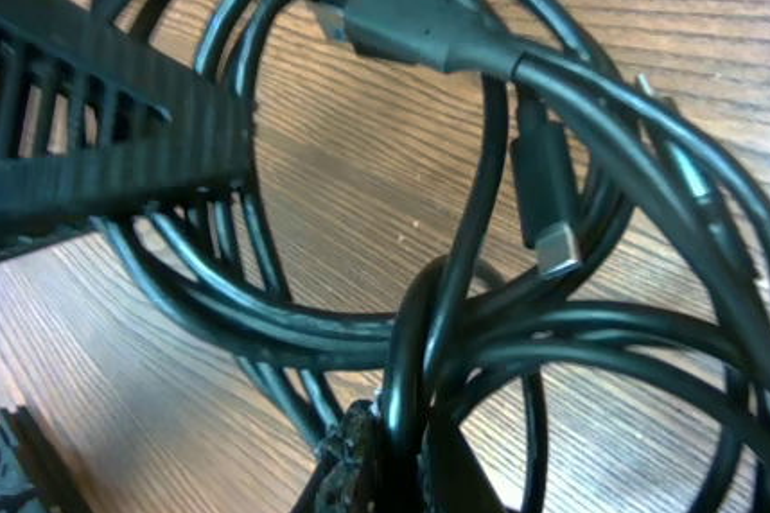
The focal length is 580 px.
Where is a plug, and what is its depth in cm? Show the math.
Location: (541, 156)
Edge pixels: (515, 191), (574, 183)
Apparent size = sqrt((574 - 515)**2 + (191 - 183)**2) = 60 px
Physical size ~ 1.1 cm
Depth = focal length * physical size / apparent size = 580 * 1.1 / 60 = 10.6 cm
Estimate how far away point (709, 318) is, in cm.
20.1
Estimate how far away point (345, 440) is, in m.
0.077
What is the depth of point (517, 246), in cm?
24.6
